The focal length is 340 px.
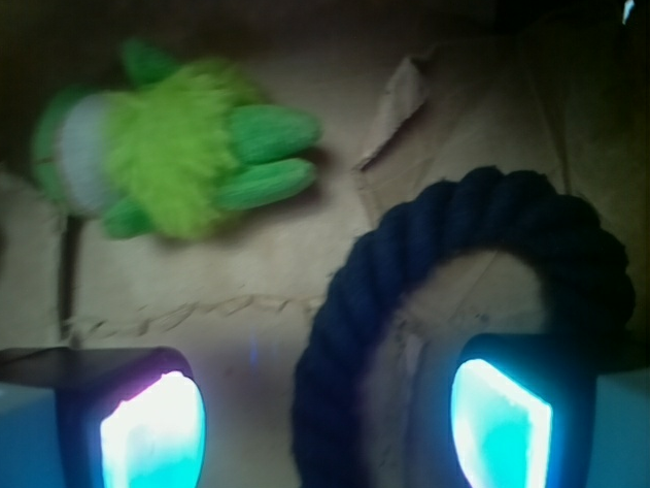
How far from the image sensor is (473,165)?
0.101 m

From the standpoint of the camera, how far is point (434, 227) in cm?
9.2

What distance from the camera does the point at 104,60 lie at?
0.101 m

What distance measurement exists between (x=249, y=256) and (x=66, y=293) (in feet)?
0.211

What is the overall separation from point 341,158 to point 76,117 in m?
0.073

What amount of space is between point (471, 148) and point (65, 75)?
13.2 cm

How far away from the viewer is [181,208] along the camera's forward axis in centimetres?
8.3

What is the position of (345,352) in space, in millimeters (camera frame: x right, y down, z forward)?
(6, 29, 92)

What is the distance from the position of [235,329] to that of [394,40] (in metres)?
0.100

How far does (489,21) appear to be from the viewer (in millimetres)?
97

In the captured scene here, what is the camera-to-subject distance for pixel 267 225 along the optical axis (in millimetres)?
108

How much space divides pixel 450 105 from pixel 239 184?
0.067 m

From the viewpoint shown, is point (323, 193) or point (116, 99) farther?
point (323, 193)

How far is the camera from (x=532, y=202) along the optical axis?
0.294 ft

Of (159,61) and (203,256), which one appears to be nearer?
(159,61)

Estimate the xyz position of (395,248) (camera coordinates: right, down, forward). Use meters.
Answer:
(0.019, 0.001, 0.092)

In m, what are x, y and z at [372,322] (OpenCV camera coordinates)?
(0.013, 0.021, 0.093)

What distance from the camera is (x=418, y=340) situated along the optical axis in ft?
0.318

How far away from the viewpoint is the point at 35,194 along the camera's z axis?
0.110 m

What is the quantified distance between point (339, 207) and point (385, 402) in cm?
5.9
